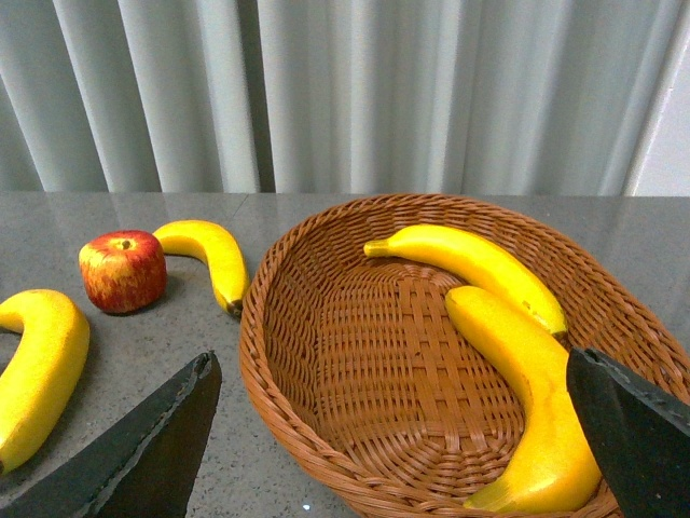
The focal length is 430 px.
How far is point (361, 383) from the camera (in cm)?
29.3
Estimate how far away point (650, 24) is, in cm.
53.5
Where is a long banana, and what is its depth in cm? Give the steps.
Position in the image: (474, 264)
Edges: (396, 234), (560, 304)
Size in the image = √((560 - 396)² + (304 - 234)²) = 178 px
Actual size ≈ 15.8 cm
Distance = focal length × actual size / size in the image = 430 × 15.8 / 178 = 38.2 cm
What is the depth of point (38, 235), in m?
0.52
